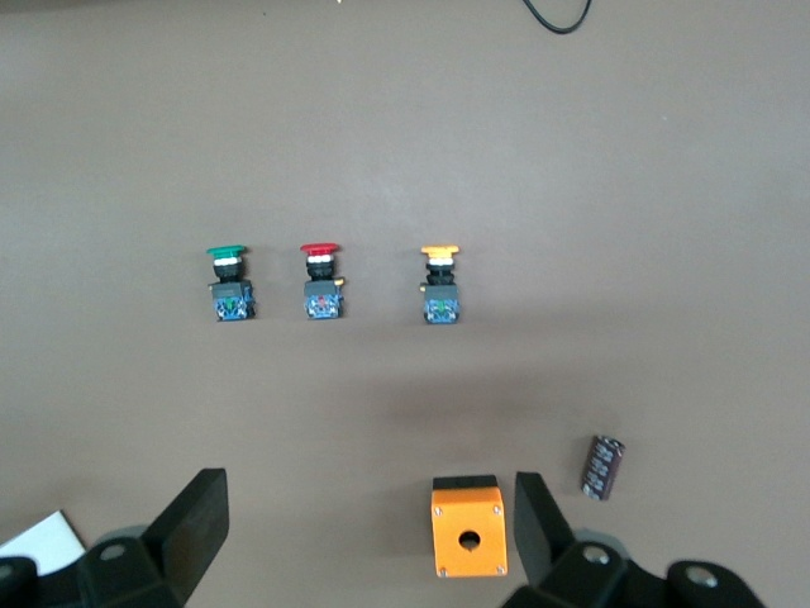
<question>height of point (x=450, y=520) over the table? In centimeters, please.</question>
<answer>6.2 cm</answer>
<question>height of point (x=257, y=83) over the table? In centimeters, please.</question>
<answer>0.0 cm</answer>
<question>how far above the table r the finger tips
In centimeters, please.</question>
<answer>37.1 cm</answer>
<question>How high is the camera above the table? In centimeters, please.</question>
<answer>52.5 cm</answer>
